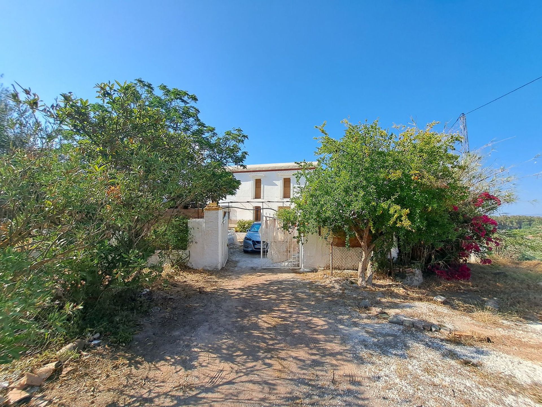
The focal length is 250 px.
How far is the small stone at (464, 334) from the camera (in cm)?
384.2
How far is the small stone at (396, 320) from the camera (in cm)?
443.0
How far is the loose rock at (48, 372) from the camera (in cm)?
266.8
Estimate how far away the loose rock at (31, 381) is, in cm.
252.0
